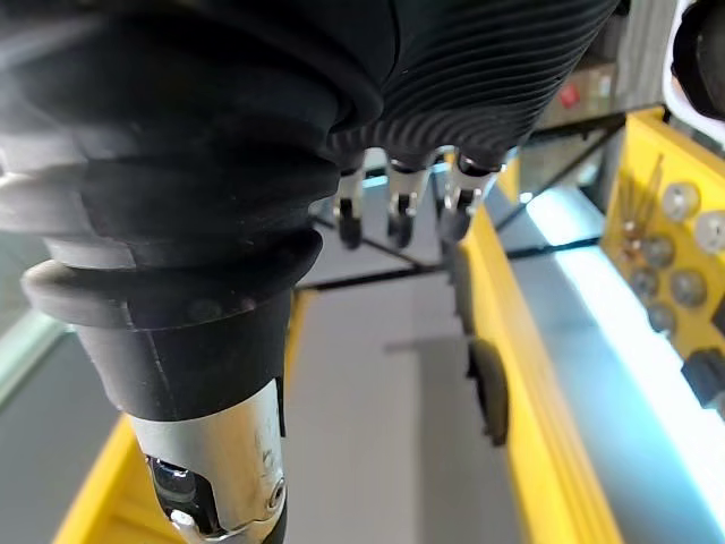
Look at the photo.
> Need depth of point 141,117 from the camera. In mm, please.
46 mm.
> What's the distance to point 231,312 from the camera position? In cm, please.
6.9 cm.
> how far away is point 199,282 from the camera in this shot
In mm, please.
65 mm.
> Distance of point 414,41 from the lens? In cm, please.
6.5 cm.
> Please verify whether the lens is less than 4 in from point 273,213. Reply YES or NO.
YES.
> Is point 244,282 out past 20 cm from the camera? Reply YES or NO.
NO.
